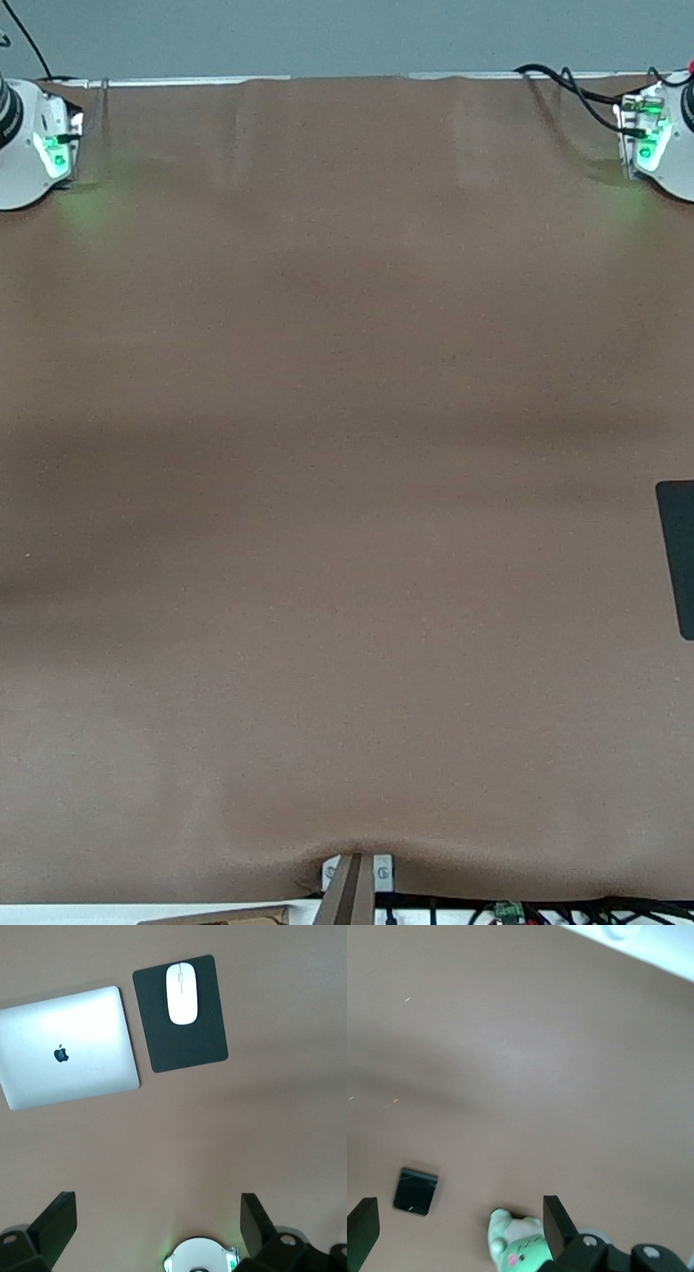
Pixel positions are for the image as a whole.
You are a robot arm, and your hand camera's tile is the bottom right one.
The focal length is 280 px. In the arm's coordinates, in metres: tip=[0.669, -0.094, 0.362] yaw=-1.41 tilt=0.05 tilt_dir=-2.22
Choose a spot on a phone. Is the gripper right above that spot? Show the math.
Phone: pixel (416, 1192)
Going straight down, the gripper lands at: (465, 1102)
Gap right in the picture ≈ -0.101 m
Gap up in the picture ≈ -0.173 m
Picture right, in the arm's axes = (cos(yaw), sin(yaw)) = (cos(-1.41), sin(-1.41)) = (0.160, -0.987)
Picture up, in the arm's axes = (-sin(yaw), cos(yaw)) = (0.987, 0.160)
Move = gap right · picture right + gap up · picture up = -0.101 · (0.160, -0.987) + (-0.173) · (0.987, 0.160) = (-0.187, 0.072) m
New position = tip + move = (0.669, -0.094) + (-0.187, 0.072) = (0.482, -0.022) m
Distance to move = √((-0.187)² + 0.072²) = 0.200 m
Lined up (within 0.02 m)? 0.200 ≥ 0.02, so no
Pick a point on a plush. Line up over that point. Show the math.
Plush: pixel (520, 1247)
Going straight down, the gripper lands at: (465, 1102)
Gap right in the picture ≈ 0.081 m
Gap up in the picture ≈ -0.208 m
Picture right, in the arm's axes = (cos(yaw), sin(yaw)) = (cos(-1.41), sin(-1.41)) = (0.160, -0.987)
Picture up, in the arm's axes = (-sin(yaw), cos(yaw)) = (0.987, 0.160)
Move = gap right · picture right + gap up · picture up = 0.081 · (0.160, -0.987) + (-0.208) · (0.987, 0.160) = (-0.192, -0.113) m
New position = tip + move = (0.669, -0.094) + (-0.192, -0.113) = (0.477, -0.207) m
Distance to move = √((-0.192)² + (-0.113)²) = 0.223 m
Lined up before moving (within 0.02 m)? 0.223 ≥ 0.02, so no
